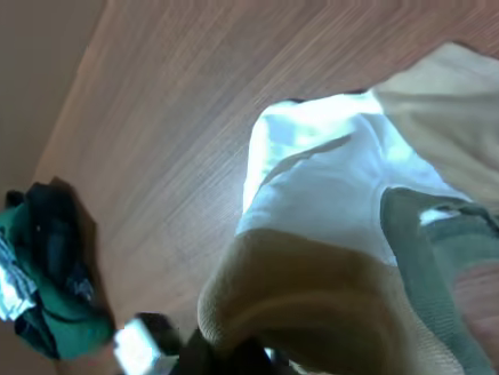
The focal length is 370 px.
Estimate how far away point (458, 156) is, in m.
0.204
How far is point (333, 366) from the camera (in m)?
0.126
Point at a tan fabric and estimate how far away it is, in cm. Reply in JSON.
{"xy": [468, 104], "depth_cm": 20.3}
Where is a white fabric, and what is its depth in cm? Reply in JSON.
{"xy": [9, 285], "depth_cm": 57.5}
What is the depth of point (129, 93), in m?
0.463
